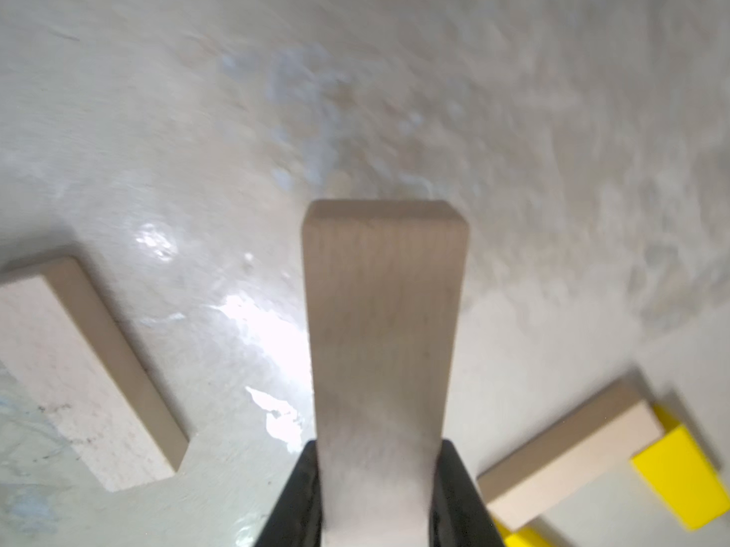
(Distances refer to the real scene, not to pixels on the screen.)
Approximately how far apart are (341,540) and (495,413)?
101mm

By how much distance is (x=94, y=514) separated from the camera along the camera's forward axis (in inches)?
6.66

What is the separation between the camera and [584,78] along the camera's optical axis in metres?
0.105

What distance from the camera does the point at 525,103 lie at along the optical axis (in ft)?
0.352

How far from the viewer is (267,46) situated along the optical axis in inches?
3.91

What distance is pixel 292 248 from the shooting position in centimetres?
12.4

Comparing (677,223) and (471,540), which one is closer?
(471,540)

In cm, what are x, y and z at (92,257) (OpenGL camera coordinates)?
(-9.3, 0.5, -12.2)

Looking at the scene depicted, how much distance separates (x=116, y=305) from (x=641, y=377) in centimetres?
23.3

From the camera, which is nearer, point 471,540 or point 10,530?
point 471,540

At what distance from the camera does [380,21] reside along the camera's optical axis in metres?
0.098

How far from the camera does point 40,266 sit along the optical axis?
0.374ft

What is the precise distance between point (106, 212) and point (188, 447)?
101 mm

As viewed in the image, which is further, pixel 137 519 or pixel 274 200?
pixel 137 519

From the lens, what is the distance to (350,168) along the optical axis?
0.113 metres

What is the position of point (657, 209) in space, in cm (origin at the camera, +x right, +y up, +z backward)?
(11.6, 2.4, -12.4)

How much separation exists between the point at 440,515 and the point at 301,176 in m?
0.099
